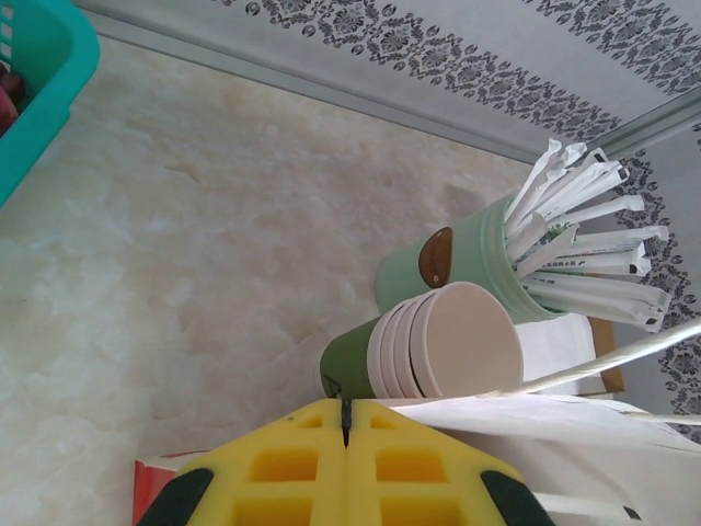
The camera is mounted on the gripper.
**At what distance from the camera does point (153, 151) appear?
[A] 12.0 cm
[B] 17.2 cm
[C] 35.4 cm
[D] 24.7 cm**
C

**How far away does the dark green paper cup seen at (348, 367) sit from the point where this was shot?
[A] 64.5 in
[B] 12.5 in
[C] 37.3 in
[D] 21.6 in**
B

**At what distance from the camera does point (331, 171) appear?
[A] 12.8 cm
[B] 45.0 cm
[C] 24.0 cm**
B

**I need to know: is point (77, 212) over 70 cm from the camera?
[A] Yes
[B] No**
B

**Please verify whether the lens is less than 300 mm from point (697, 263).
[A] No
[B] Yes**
A

